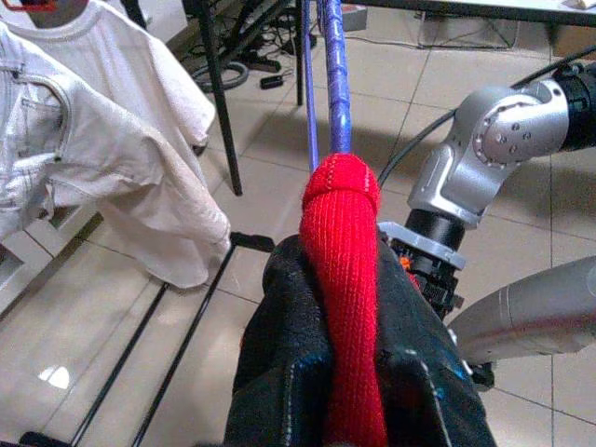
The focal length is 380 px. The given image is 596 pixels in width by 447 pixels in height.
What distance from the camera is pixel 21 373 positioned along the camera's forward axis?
92.6 cm

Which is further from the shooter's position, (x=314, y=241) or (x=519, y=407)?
(x=519, y=407)

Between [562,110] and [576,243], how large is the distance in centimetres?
103.3

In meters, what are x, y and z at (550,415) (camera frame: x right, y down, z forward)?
(0.559, 0.421, 0.831)

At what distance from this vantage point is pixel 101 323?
3.250ft

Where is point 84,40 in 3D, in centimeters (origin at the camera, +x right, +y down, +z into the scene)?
(-29.8, -25.8, 52.0)

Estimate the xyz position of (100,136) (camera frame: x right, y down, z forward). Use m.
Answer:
(-0.252, -0.113, 0.475)

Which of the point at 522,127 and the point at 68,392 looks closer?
the point at 522,127

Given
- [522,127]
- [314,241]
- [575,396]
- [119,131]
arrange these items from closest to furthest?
[314,241], [522,127], [119,131], [575,396]

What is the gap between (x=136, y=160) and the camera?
1.706 ft

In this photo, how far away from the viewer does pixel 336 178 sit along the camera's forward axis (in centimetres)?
7.2

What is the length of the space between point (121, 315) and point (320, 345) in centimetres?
108.0

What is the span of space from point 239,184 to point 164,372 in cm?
58.6

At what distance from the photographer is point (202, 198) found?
62.8cm

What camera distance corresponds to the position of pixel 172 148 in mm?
558

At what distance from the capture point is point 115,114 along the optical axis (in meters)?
0.47

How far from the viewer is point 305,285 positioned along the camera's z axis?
0.07 m

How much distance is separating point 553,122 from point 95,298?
110.1 centimetres

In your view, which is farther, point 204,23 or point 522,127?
point 204,23

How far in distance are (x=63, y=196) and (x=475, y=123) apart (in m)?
0.52

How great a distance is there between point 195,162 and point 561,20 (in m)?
0.62

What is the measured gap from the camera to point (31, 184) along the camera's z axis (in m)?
0.47

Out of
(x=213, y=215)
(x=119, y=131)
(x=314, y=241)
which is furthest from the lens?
(x=213, y=215)
